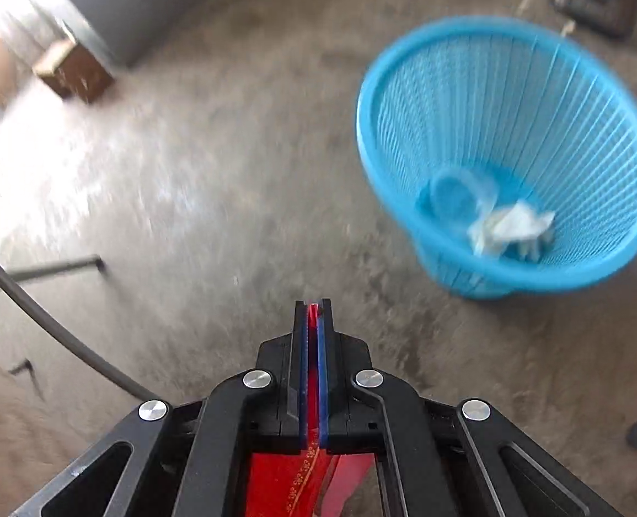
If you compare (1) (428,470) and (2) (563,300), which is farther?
(2) (563,300)

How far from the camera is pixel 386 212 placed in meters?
0.407

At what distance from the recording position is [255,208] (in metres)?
0.460

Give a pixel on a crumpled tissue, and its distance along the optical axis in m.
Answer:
[511, 227], 0.325 m

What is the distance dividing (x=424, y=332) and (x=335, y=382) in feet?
0.970

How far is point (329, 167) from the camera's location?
450 millimetres

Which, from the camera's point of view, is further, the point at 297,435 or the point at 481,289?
the point at 481,289

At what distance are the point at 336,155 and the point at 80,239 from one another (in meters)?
0.517

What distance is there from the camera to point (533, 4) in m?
0.461

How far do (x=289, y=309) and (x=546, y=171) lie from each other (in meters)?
0.344

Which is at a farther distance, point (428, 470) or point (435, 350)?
point (435, 350)

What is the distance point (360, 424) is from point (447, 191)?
34.7cm

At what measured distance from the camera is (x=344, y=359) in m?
0.094

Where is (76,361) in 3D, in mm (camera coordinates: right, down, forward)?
(-425, 193, 469)

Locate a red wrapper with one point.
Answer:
(292, 506)

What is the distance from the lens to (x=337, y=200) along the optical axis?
1.412 feet

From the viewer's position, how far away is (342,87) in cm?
49.4

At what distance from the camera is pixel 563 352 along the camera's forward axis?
0.298 metres

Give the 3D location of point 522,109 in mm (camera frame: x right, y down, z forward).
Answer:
(213, -150, 281)
